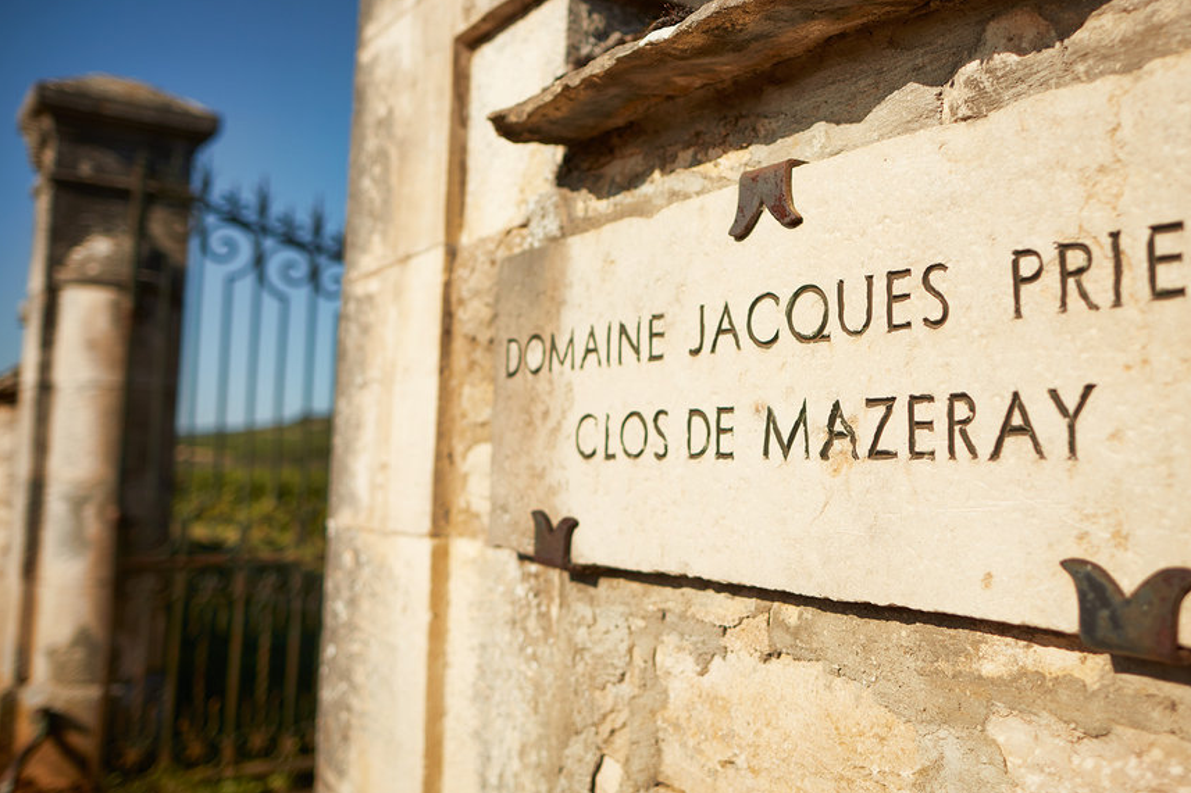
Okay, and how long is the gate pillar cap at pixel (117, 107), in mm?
~715 millimetres
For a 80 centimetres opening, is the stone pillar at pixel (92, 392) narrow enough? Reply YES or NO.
YES
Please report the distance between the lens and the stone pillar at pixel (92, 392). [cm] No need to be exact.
~389 centimetres
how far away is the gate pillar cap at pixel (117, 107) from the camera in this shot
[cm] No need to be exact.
~403 centimetres
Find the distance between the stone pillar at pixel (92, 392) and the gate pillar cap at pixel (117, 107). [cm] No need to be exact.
~104 centimetres
